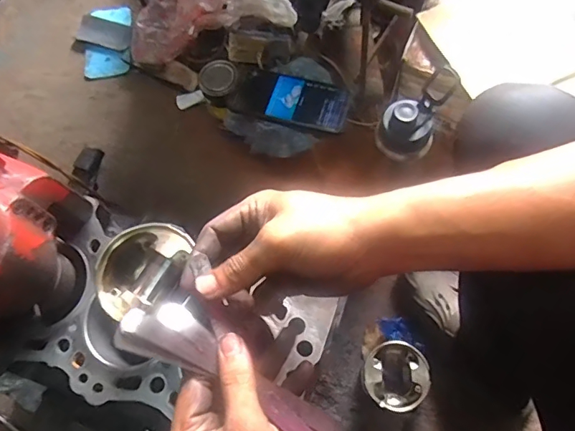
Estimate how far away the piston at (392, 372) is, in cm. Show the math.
Opposite edges: (396, 340), (396, 412)
Actual size across the view: about 10.7 cm
Size in the image = 412 - 340 = 72 px
Focal length: about 470 px
Depth = focal length * actual size / size in the image = 470 * 10.7 / 72 = 69.8 cm
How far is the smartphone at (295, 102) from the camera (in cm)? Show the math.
Opposite edges: (236, 89), (347, 112)
Actual size across the view: about 16.3 cm
Size in the image = sqrt((347 - 236)^2 + (112 - 89)^2) = 113 px
Depth = focal length * actual size / size in the image = 470 * 16.3 / 113 = 67.8 cm
